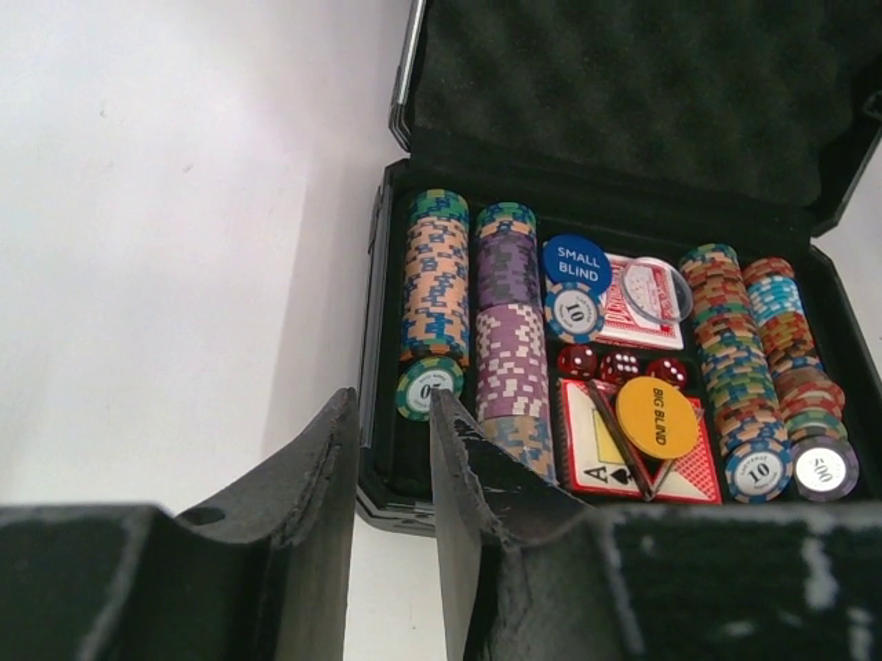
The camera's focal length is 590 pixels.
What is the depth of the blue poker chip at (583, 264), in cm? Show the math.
True span: about 4.7 cm
Edge pixels: (543, 251), (611, 274)
Span in pixels = sqrt((611 - 543)^2 + (274 - 251)^2) = 72 px
Depth = focal length * true span / span in pixels = 590 * 4.7 / 72 = 38.5 cm
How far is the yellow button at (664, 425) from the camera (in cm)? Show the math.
True span: about 4.8 cm
Edge pixels: (624, 385), (689, 450)
Span in pixels = sqrt((689 - 624)^2 + (450 - 385)^2) = 92 px
Depth = focal length * true span / span in pixels = 590 * 4.8 / 92 = 30.8 cm
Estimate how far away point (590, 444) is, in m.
0.32
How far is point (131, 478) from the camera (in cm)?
28.7
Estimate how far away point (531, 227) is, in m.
0.37
